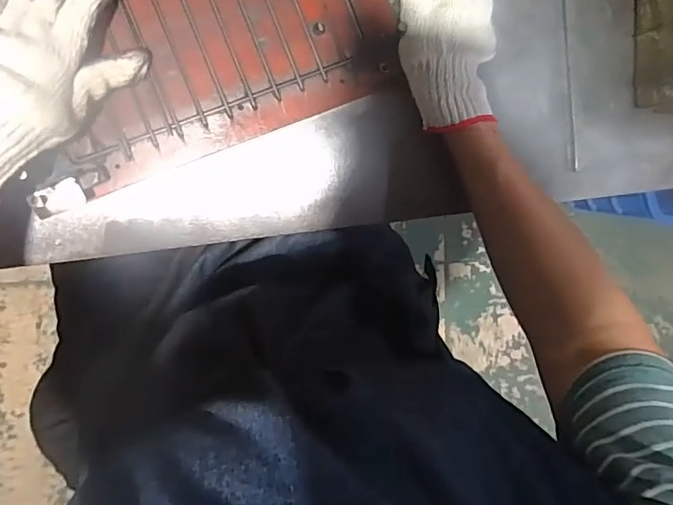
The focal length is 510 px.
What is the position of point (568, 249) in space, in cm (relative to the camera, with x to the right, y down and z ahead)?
(16.3, -0.4, 35.2)

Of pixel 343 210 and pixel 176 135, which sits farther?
pixel 343 210

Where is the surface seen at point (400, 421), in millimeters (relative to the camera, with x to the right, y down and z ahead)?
(34, 83, 275)

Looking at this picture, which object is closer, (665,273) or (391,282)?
(391,282)

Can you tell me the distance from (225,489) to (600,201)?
1.027m

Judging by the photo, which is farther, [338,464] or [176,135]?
[176,135]

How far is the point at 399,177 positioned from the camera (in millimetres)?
425

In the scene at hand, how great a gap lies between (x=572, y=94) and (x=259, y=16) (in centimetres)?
27.4

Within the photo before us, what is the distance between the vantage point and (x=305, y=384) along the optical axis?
302 mm

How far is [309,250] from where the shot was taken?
555mm

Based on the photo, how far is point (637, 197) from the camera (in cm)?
95.2

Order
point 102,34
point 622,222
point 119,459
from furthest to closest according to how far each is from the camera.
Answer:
point 622,222 → point 102,34 → point 119,459

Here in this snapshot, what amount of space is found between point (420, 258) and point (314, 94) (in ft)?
2.640

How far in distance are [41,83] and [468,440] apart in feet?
1.092

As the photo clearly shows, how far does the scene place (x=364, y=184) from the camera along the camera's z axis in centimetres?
42.8

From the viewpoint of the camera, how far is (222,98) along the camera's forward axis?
1.275 ft

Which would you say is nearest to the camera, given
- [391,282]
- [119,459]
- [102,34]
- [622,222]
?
[119,459]

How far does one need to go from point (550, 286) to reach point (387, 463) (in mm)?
173

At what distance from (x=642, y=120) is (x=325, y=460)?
1.331ft

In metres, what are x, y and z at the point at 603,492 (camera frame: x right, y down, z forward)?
(0.129, 0.112, 0.259)

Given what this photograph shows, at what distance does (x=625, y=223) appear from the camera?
3.698ft

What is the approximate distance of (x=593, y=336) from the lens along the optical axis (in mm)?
344

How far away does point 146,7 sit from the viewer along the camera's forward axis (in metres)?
0.369
